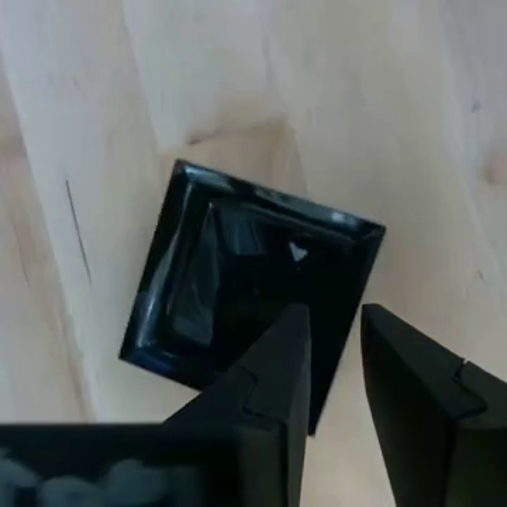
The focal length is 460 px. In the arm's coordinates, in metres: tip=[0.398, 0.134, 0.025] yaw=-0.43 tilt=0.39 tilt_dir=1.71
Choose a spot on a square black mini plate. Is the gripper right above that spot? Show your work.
Square black mini plate: pixel (223, 288)
Going straight down, the gripper lands at: (354, 316)
Error right in the picture ≈ -0.039 m
Error up in the picture ≈ 0.008 m
Picture right, in the arm's axes = (cos(yaw), sin(yaw)) = (cos(-0.43), sin(-0.43)) = (0.909, -0.417)
Picture up, in the arm's axes = (-sin(yaw), cos(yaw)) = (0.417, 0.909)
Move = error right × picture right + error up × picture up = -0.039 × (0.909, -0.417) + 0.008 × (0.417, 0.909) = (-0.032, 0.024) m
Goal = tip + move = (0.398, 0.134) + (-0.032, 0.024) = (0.366, 0.158) m
Length of the move = √((-0.032)² + 0.024²) = 0.040 m
Lined up (within 0.02 m)? 0.040 ≥ 0.02, so no
